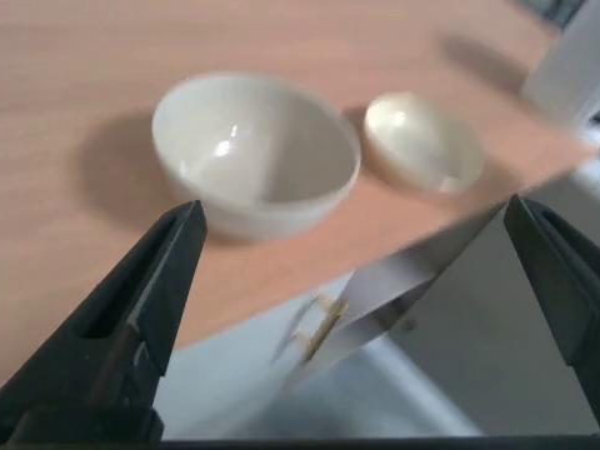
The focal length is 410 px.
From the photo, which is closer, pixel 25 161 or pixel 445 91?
pixel 25 161

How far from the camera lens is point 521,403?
0.81 metres

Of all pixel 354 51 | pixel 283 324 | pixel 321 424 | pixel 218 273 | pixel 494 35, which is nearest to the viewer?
pixel 218 273

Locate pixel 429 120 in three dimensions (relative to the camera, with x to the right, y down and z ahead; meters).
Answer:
(0.156, -0.125, 0.482)

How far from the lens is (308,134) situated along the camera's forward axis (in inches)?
14.02

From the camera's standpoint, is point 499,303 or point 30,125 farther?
point 499,303

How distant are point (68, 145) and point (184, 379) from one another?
0.731ft

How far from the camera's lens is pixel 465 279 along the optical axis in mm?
812

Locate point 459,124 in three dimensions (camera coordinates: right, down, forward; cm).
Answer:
(19.2, -12.1, 47.9)

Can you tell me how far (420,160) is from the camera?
448 mm

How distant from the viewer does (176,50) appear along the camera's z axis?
17.53 inches

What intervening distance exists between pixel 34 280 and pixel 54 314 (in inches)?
1.06

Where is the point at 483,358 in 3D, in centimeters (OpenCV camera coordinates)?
(39.5, 28.7, 84.7)

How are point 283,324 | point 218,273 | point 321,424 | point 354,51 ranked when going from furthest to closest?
point 321,424, point 354,51, point 283,324, point 218,273

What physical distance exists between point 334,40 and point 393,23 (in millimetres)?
161

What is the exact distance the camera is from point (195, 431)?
596 millimetres

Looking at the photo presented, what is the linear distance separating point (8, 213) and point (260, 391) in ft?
1.55

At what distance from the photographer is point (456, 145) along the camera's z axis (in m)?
0.47

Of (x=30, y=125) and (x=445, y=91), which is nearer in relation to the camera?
(x=30, y=125)

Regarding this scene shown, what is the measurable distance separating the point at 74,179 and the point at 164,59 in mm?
182

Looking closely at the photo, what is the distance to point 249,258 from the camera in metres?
0.31

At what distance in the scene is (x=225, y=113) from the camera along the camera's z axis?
0.35 meters

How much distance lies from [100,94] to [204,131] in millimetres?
107
